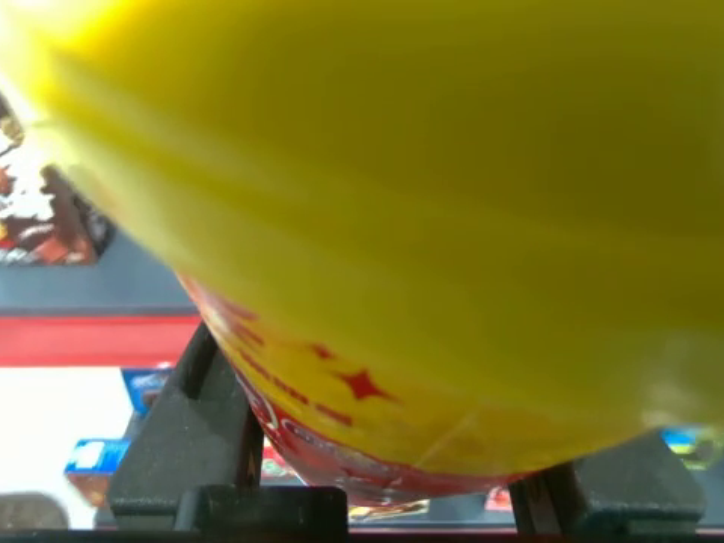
Depth difference? point column 50, row 331 vs. point column 620, row 477. Report lengths in inches.

11.1 in

How far back from the lens is point column 73, row 251, in inches?

14.9 in

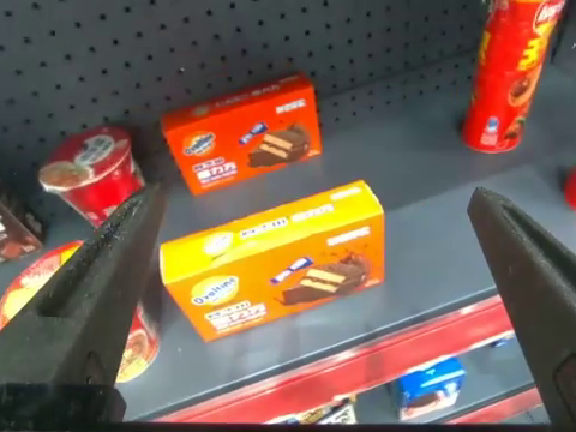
Depth difference? point column 195, row 97 vs. point column 82, row 313. Report lengths in inches.

15.0 in

How far back from the lens is point column 25, row 107, in inches?

15.9 in

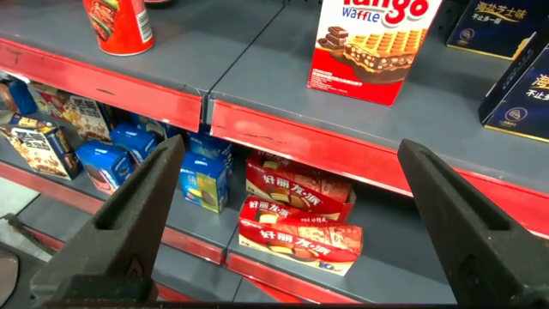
Depth difference? point column 111, row 171 vs. point column 286, row 30. Report lengths in inches.

6.1 in

How far back from the lens is point column 352, row 135, in inches?

11.4 in

